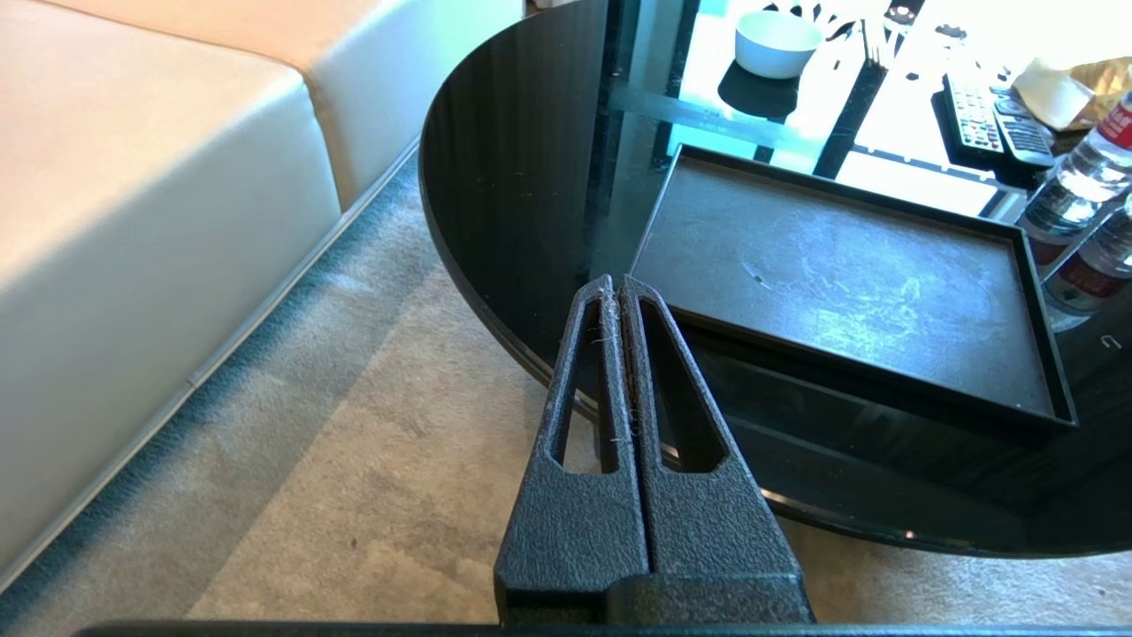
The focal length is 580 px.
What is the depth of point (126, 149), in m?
0.634
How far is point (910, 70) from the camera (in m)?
0.834
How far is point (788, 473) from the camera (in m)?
0.410
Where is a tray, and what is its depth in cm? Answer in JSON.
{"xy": [874, 284], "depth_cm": 53.0}
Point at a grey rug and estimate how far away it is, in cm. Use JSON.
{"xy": [308, 505], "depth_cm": 81.3}
